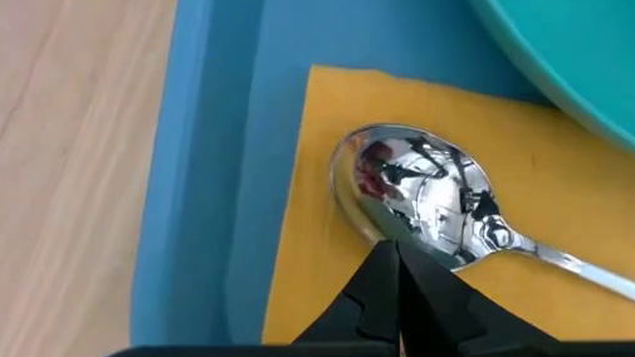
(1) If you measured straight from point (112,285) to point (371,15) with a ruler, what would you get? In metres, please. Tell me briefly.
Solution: approx 0.121 m
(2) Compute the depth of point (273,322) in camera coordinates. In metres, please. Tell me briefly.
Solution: Estimated at 0.122 m.
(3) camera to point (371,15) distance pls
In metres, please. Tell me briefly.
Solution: Roughly 0.140 m.
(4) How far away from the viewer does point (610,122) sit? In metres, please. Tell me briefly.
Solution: Roughly 0.110 m.
